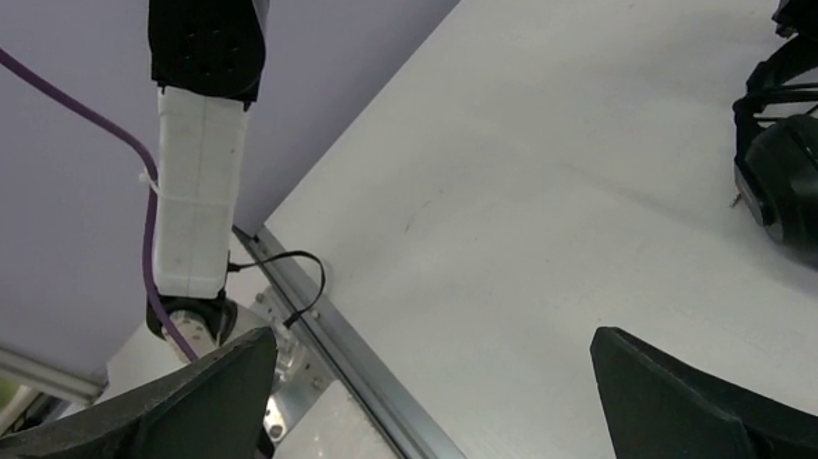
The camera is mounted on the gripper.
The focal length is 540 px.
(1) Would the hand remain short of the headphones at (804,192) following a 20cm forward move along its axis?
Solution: no
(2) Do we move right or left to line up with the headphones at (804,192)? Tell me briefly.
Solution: Right.
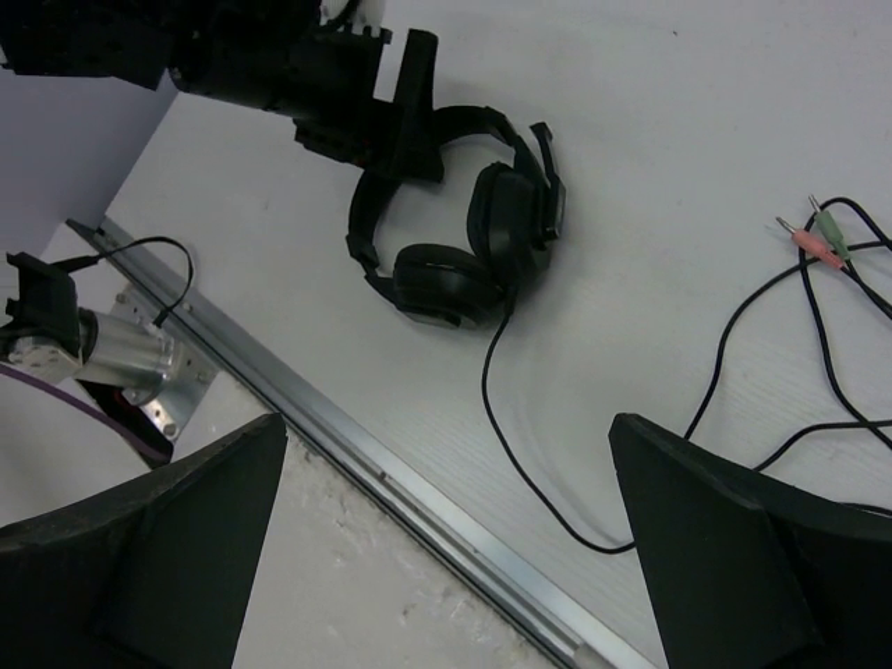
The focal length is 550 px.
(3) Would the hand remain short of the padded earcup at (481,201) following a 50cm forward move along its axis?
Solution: no
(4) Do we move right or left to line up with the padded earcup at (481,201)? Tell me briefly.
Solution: Right.
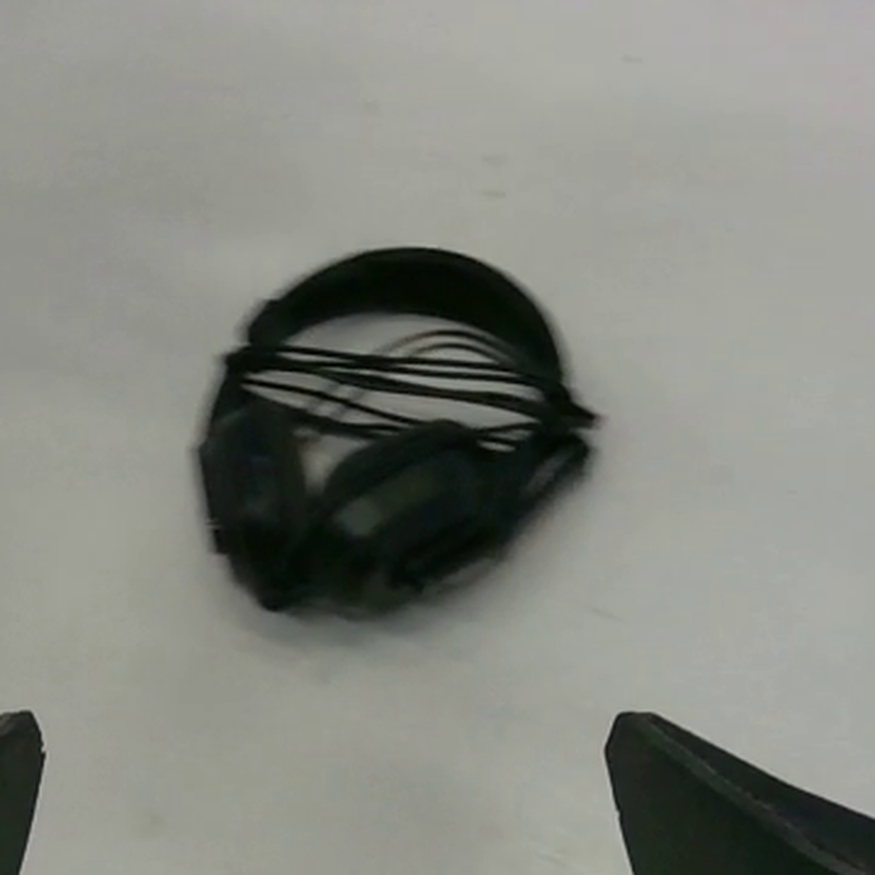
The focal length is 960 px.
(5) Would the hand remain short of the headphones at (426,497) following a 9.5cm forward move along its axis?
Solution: yes
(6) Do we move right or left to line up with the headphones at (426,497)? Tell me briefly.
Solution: Right.
